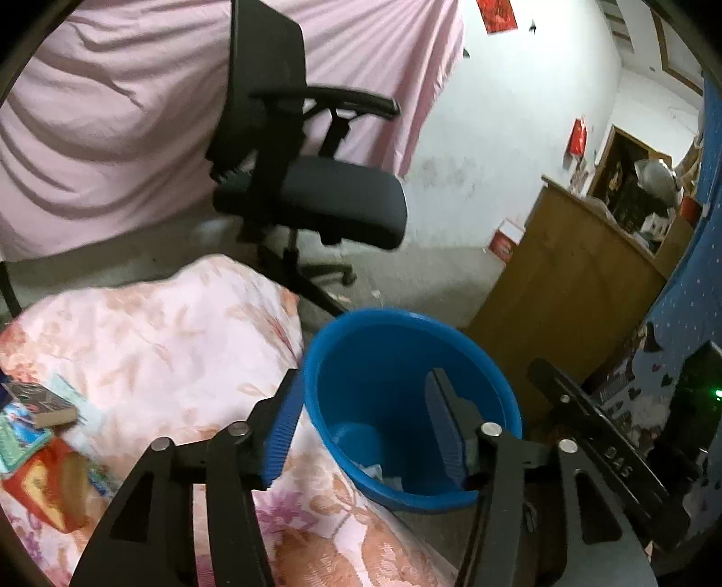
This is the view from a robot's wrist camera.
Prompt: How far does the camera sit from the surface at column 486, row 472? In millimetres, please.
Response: The camera is 61 mm from the surface at column 486, row 472.

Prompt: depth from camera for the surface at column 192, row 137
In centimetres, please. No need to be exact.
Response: Around 61 cm.

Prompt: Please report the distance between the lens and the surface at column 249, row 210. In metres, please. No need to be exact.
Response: Its depth is about 0.43 m.

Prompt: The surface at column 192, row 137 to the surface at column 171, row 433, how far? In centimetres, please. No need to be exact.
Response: I'd say 86 cm.

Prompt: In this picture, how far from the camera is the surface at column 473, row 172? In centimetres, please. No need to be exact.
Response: About 142 cm from the camera.

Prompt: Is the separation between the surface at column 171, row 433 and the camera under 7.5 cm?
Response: no

